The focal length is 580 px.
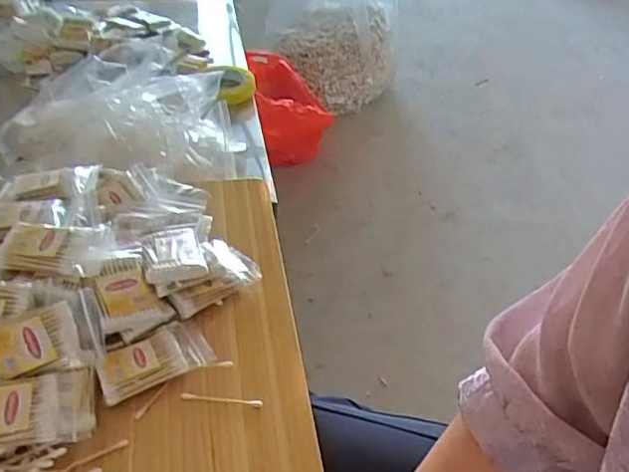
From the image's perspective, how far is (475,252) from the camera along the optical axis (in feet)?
4.446

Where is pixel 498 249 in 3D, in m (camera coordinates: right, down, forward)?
(0.438, 0.032, 1.358)

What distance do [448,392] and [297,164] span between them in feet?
2.394

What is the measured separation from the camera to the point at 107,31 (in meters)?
1.103

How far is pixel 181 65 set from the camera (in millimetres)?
1045

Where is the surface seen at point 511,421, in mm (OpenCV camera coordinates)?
(113, 106, 326)

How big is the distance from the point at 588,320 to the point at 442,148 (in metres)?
1.375

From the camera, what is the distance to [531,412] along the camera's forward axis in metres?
0.313

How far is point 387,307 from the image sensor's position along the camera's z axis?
123.2cm

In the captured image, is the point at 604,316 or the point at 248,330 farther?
the point at 248,330

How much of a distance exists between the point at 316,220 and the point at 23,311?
934mm

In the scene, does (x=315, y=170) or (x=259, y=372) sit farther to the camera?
(x=315, y=170)

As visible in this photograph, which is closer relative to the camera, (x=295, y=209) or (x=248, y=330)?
(x=248, y=330)

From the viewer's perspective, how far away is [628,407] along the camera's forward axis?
246mm

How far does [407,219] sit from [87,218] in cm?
92.1

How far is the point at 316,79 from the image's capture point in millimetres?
1681

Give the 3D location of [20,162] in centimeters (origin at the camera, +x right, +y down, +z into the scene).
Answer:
(-39.7, -9.9, 81.0)

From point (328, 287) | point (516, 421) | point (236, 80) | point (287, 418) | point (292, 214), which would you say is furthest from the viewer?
point (292, 214)

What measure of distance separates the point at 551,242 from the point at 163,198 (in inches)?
40.40

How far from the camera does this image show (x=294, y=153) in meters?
1.526

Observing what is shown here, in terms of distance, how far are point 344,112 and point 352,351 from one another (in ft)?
2.657

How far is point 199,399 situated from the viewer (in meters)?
0.520

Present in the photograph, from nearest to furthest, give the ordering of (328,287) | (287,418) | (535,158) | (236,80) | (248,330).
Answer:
(287,418) → (248,330) → (236,80) → (328,287) → (535,158)
